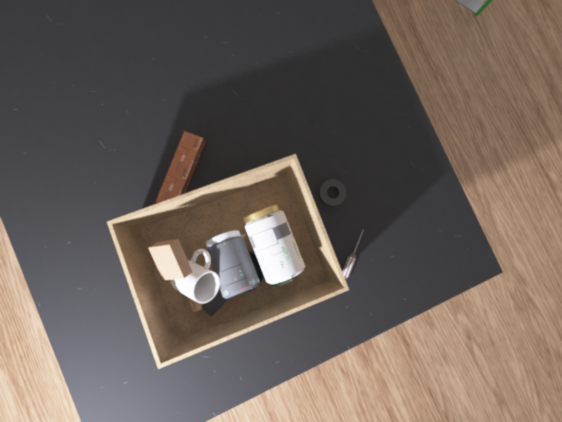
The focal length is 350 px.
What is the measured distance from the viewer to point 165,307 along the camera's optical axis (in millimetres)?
831

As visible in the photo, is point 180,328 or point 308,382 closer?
point 180,328

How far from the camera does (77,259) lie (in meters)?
0.839

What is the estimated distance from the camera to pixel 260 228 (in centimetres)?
72.0

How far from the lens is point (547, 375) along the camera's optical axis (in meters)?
1.745

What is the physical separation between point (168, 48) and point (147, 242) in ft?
1.644

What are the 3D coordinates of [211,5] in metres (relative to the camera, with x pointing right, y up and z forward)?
(-0.185, 0.544, 0.931)

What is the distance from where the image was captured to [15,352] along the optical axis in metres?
1.557

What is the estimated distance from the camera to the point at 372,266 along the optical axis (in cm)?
89.6

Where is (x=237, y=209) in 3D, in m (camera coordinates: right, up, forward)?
(-0.110, 0.004, 0.879)

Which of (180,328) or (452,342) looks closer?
(180,328)

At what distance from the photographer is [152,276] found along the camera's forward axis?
824 millimetres

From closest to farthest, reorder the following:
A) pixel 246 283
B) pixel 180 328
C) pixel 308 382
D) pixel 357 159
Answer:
pixel 246 283 → pixel 180 328 → pixel 357 159 → pixel 308 382

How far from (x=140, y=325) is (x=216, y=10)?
82.3 cm

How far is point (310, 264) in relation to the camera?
88.1 cm

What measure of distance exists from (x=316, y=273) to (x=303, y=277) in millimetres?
33

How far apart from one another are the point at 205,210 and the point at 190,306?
0.234 meters

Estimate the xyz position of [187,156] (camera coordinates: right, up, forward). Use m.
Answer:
(-0.224, 0.131, 0.845)

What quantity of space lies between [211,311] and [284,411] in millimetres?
1103

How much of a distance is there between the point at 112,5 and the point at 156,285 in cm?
72.4

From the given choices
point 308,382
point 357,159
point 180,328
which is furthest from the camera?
point 308,382

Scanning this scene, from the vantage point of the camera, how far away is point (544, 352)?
175.5 centimetres
